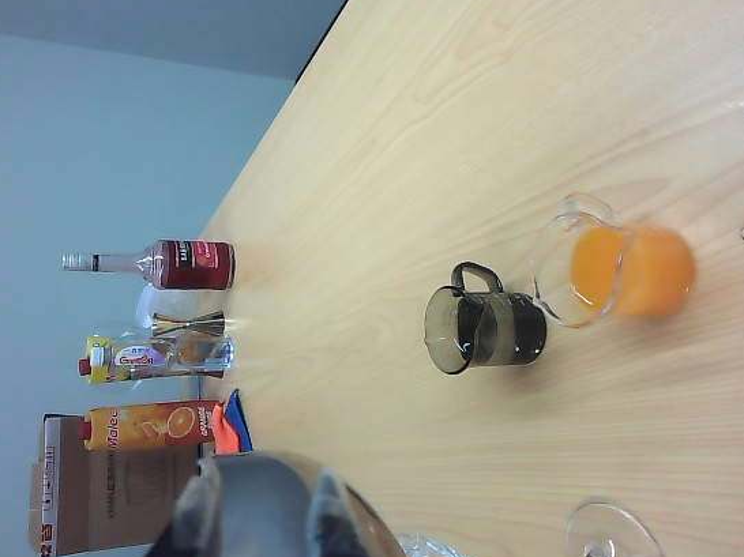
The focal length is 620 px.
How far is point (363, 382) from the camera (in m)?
0.658
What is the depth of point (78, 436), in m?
1.234
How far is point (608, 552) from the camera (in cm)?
36.6
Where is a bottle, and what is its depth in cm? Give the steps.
Location: (171, 263)
Edges: (63, 264), (233, 264)
Apparent size = 233 - 63 = 170 px
Physical size ≈ 28.9 cm
Distance = focal length * physical size / apparent size = 620 * 28.9 / 170 = 105.4 cm
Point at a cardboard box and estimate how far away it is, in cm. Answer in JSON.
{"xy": [94, 500], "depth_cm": 120.7}
